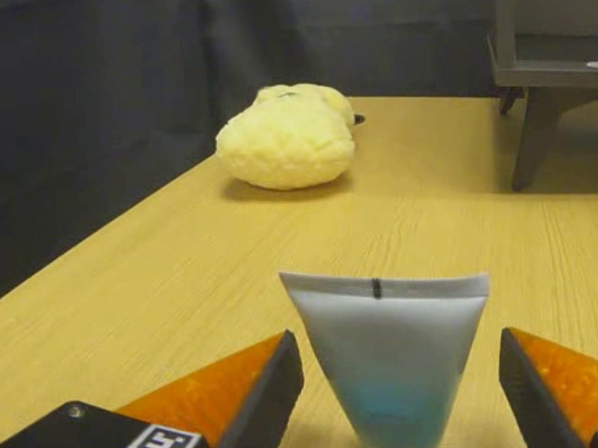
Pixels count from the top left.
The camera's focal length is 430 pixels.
**Question:** What's the depth of the squeeze tube at (392, 364) in this frame? Answer in inches. Round it. Tell me briefly.
**Answer:** Looks like 4 inches.

**Question:** What's the depth of the yellow plush toy at (289, 137) in this frame? Answer in inches. Round it. Tell me briefly.
**Answer:** Looks like 16 inches.

**Question:** What's the depth of the point at (472, 113) in this frame? Answer in inches. Round it. Tell me briefly.
**Answer:** Looks like 24 inches.

**Question:** What's the depth of the point at (564, 447) in this frame? Answer in inches. Round it. Tell me briefly.
**Answer:** Looks like 3 inches.

**Question:** What's the depth of the point at (354, 189) in this frame? Answer in inches. Round it. Tell me briefly.
**Answer:** Looks like 17 inches.

**Question:** What's the depth of the point at (534, 254) in this frame? Answer in inches. Round it. Tell me briefly.
**Answer:** Looks like 11 inches.

